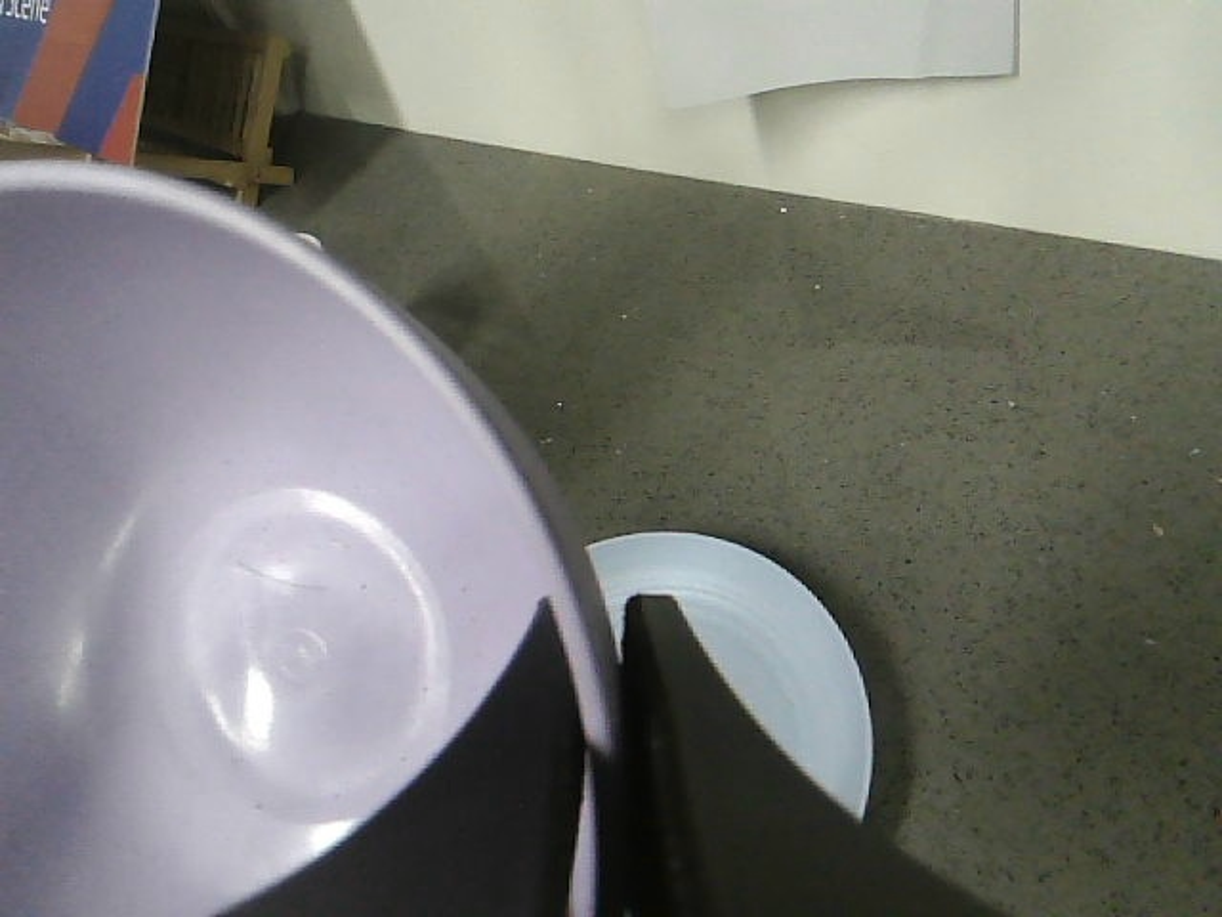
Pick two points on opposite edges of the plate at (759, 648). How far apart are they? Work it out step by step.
Real size: about 16.8 cm
Endpoints: (607, 539), (872, 730)
Apparent size = sqrt((872 - 607)^2 + (730 - 539)^2) = 327 px
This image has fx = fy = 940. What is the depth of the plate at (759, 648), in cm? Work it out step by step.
Distance from the camera = focal length * real size / apparent size = 940 * 16.8 / 327 = 48.3 cm
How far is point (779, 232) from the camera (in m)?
0.67
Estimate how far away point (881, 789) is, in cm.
41.7
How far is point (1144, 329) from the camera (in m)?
0.53
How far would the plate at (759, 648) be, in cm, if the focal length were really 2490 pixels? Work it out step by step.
Distance from the camera = focal length * real size / apparent size = 2490 * 16.8 / 327 = 127.9 cm
